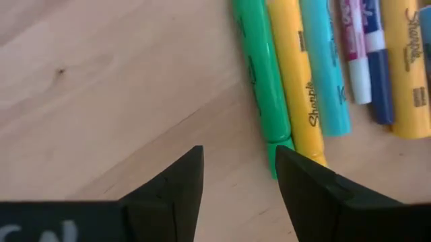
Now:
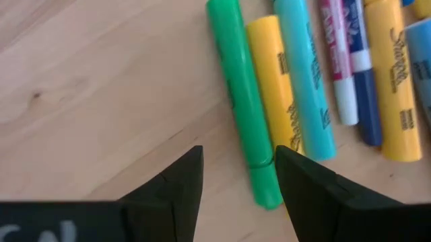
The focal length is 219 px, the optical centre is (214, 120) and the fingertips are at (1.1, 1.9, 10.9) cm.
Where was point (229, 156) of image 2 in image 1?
[248, 131]
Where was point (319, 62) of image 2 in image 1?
[335, 42]
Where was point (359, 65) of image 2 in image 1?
[373, 45]
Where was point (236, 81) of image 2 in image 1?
[257, 57]
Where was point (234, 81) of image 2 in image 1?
[255, 57]
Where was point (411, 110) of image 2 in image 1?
[423, 88]
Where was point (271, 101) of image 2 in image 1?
[290, 76]
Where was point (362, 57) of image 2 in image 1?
[376, 37]
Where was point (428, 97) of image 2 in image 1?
out of view
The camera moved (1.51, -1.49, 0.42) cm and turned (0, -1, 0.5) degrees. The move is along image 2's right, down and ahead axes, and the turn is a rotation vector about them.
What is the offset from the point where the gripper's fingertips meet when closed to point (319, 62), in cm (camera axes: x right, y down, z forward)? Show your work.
Match in image 1: (335, 42)
Lens distortion: small
With the camera's turn undone = (335, 42) rotated by (0, 1, -0.5) degrees = (339, 40)
Parallax in y = 40 − 62 = -22 px
Pixels from centre = 40 − 120 = -80 px
Depth = (focal length × move down − pixels from centre × move ahead) / parallax = (219 × (-1.49) − (-80) × 0.42) / (-22) = (-326.31 − (-33.6)) / (-22) = -292.71 / (-22) = 13.3 cm
Right of the camera = (x − centre x) × depth / focal length = (319 − 214) × 13.3 / 219 = 6.4 cm
Down from the camera = (y − centre y) × depth / focal length = (62 − 120) × 13.3 / 219 = -3.5 cm
From the fingertips = (right, down, depth) − fingertips = (6.4, -3.5, 13.3) − (1.1, 1.9, 10.9) = (5.3, -5.4, 2.4) cm
Between the fingers? no
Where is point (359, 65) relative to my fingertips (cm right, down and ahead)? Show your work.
Match in image 1: (373, 45)
Lens distortion: small
With the camera's turn undone = (373, 45) rotated by (0, 1, -0.5) degrees = (378, 43)
Parallax in y = 43 − 65 = -22 px
Pixels from centre = 43 − 120 = -77 px
Depth = (focal length × move down − pixels from centre × move ahead) / parallax = (219 × (-1.49) − (-77) × 0.42) / (-22) = (-326.31 − (-32.34)) / (-22) = -293.97 / (-22) = 13.4 cm
Right of the camera = (x − centre x) × depth / focal length = (359 − 214) × 13.4 / 219 = 8.9 cm
Down from the camera = (y − centre y) × depth / focal length = (65 − 120) × 13.4 / 219 = -3.4 cm
From the fingertips = (right, down, depth) − fingertips = (8.9, -3.4, 13.4) − (1.1, 1.9, 10.9) = (7.8, -5.3, 2.5) cm
Between the fingers? no
